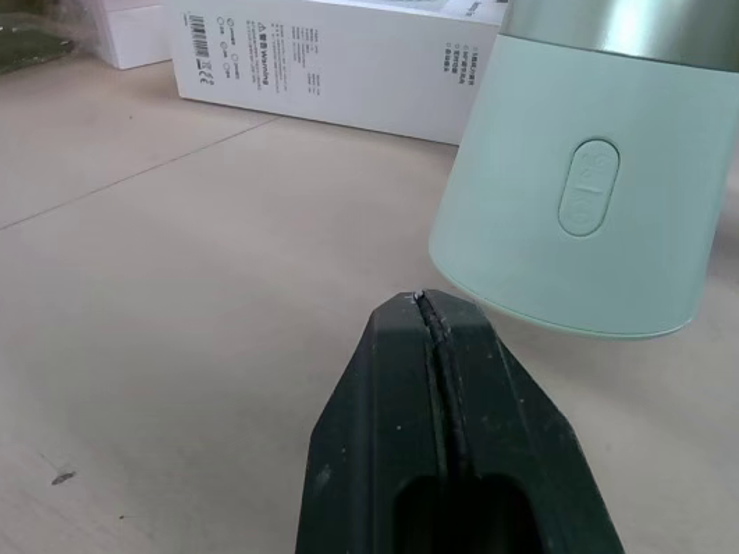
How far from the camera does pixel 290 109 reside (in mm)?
404

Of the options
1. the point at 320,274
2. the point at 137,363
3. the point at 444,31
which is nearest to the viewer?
the point at 137,363

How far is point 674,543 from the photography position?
0.161m

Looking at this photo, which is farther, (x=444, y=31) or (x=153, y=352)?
(x=444, y=31)

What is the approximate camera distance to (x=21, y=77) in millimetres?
460

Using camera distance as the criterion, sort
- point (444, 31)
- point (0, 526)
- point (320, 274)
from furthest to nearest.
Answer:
1. point (444, 31)
2. point (320, 274)
3. point (0, 526)

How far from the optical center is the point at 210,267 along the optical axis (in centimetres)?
26.2

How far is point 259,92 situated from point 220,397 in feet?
0.892

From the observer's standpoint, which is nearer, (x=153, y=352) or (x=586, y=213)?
(x=586, y=213)

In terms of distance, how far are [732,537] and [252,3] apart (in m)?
0.388

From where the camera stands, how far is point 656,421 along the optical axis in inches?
7.80

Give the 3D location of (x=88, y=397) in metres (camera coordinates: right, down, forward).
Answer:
(-0.101, 0.043, 0.199)

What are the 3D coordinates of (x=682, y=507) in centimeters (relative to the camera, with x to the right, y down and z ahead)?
(10.1, 7.4, 17.0)

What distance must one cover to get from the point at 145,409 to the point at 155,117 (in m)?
0.275

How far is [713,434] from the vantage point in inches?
7.61

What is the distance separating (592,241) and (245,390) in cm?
13.2

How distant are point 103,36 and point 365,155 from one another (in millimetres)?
268

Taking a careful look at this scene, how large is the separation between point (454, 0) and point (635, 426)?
0.307 meters

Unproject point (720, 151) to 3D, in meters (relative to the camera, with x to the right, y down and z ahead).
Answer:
(0.091, -0.033, 0.136)

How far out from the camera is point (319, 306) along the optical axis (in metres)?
0.242

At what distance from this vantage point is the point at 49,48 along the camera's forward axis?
463 millimetres

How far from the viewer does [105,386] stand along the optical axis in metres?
0.203

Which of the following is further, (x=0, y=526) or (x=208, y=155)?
(x=208, y=155)
